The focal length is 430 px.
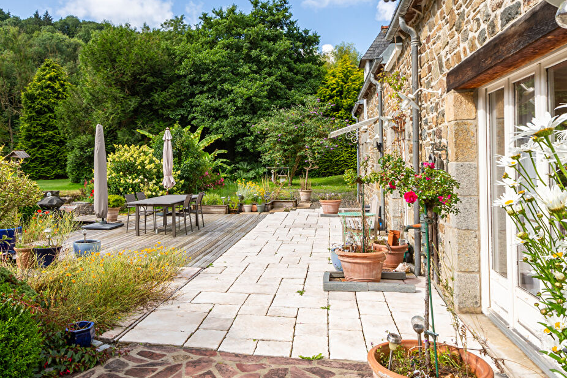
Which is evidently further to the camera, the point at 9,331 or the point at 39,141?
the point at 39,141

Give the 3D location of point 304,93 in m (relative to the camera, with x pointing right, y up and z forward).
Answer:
(0.87, 4.87, 22.24)

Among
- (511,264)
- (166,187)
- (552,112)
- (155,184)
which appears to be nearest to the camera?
(552,112)

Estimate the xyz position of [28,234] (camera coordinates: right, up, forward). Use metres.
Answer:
(-4.01, -0.72, 6.29)

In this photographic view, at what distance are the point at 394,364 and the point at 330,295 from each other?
7.91 feet

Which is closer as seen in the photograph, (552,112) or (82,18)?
(552,112)

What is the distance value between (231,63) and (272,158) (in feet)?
25.9

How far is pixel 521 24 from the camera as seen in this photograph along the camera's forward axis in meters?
2.81

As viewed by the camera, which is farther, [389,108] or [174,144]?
[174,144]

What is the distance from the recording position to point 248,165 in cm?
2123

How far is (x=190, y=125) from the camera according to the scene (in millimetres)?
20300

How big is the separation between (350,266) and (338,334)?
5.06ft

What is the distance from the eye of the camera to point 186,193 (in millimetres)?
13839

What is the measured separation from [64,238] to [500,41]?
5.88 meters

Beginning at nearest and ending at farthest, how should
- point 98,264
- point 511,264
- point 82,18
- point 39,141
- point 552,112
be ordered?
point 552,112, point 511,264, point 98,264, point 39,141, point 82,18

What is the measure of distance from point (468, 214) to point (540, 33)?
1.87 metres

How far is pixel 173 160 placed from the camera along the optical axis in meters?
13.1

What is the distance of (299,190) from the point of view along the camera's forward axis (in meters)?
15.5

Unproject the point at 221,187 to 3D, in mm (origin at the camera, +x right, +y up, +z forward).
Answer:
(-2303, 55, 15259)

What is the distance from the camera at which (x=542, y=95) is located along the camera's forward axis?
3.02m

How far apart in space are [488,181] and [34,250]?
17.5 ft

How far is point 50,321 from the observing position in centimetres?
323

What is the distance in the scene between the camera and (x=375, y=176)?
5.41 m
